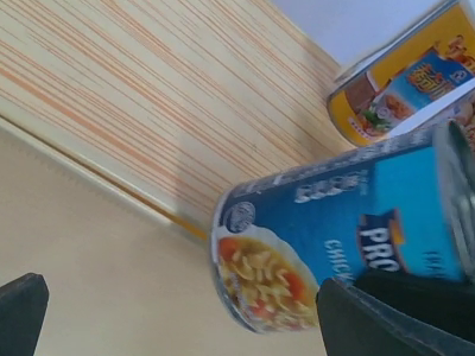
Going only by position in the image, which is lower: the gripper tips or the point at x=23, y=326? the point at x=23, y=326
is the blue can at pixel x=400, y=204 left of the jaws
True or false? false
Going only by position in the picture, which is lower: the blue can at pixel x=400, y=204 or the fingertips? the fingertips
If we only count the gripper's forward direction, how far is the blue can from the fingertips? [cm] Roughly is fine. around 3 cm
